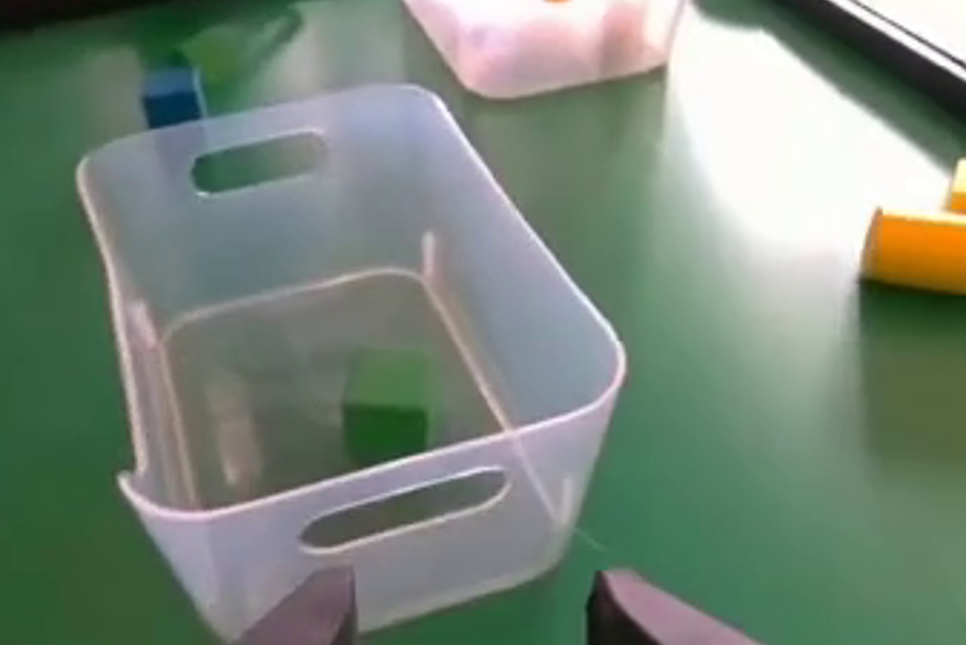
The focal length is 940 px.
<question>What's the remaining forward stroke to the yellow block near (947, 253)?</question>
<answer>Approx. 27.6 cm</answer>
<question>how much left or right till im lined up with the yellow block near (947, 253)</question>
<answer>Right: 20.6 cm</answer>
